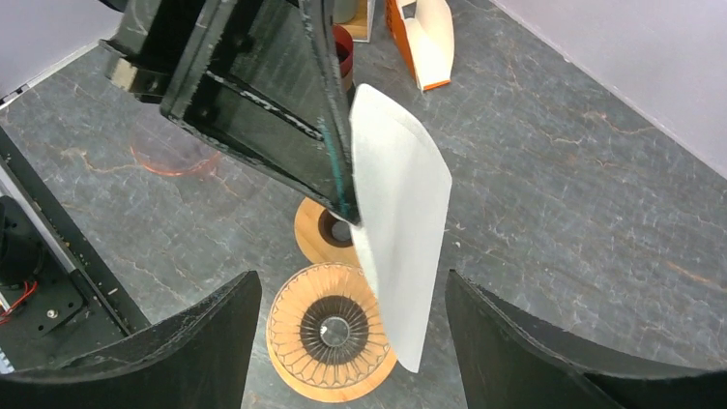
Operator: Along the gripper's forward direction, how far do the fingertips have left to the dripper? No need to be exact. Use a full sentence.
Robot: In the gripper's forward direction, the gap from the tips to the dripper measures 9 cm.
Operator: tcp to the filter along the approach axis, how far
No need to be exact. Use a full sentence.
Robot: The along-axis distance from the fingertips to the filter works out to 4 cm.
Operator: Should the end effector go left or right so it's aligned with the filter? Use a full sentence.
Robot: To bring the tool in line with the filter, nudge it right.
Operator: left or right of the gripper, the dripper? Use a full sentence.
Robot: Relative to my fingers, the dripper is on my left.
